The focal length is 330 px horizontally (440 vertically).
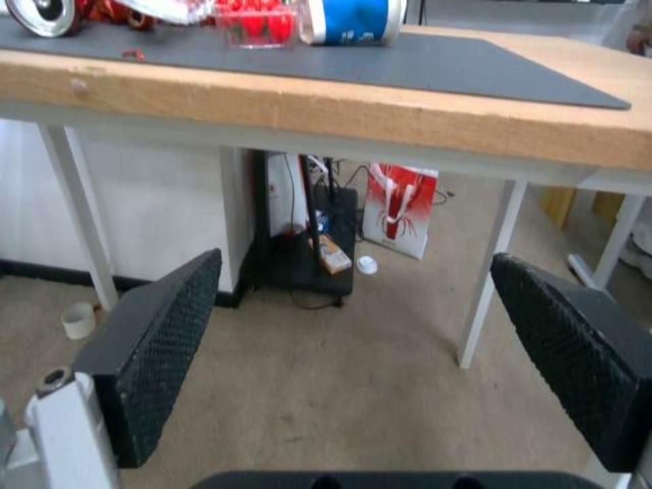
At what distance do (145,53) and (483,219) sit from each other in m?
1.817

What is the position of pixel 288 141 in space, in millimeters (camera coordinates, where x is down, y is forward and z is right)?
(-61, 257, -29)

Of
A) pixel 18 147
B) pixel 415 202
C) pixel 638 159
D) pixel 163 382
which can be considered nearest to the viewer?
pixel 163 382

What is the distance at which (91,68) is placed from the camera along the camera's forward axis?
0.245 m

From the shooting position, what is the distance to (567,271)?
1491 mm

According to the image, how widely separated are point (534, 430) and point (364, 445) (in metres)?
0.484

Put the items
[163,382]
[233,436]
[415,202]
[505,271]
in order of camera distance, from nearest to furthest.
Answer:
[163,382]
[505,271]
[233,436]
[415,202]

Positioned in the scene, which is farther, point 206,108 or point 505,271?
point 206,108

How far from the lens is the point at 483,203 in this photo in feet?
6.354

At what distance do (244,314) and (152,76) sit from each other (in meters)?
0.984

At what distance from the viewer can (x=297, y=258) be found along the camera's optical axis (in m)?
1.292

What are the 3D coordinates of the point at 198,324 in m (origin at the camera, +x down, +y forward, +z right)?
(0.017, 0.098, -0.038)

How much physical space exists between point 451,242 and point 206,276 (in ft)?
5.366

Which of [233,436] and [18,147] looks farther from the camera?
[18,147]

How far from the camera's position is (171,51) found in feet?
0.984

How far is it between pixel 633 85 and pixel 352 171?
1803mm

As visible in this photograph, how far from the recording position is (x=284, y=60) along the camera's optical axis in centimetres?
30.8

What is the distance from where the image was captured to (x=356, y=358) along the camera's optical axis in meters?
1.065

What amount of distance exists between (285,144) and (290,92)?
0.124ft

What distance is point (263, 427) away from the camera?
2.886 ft

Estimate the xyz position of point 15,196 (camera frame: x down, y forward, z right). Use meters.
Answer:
(-0.128, 1.111, -1.055)

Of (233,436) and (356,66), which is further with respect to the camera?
(233,436)

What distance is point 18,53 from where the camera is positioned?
10.60 inches
